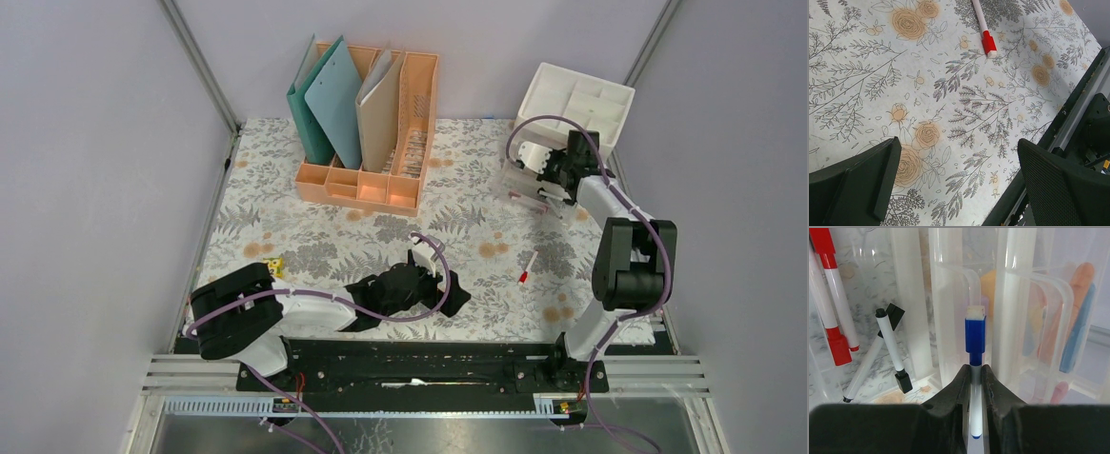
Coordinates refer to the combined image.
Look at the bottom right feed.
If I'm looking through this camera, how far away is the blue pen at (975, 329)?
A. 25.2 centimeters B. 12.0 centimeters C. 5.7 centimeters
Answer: B.
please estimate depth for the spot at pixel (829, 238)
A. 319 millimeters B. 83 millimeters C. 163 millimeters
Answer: C.
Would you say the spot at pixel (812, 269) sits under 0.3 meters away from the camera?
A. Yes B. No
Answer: A.
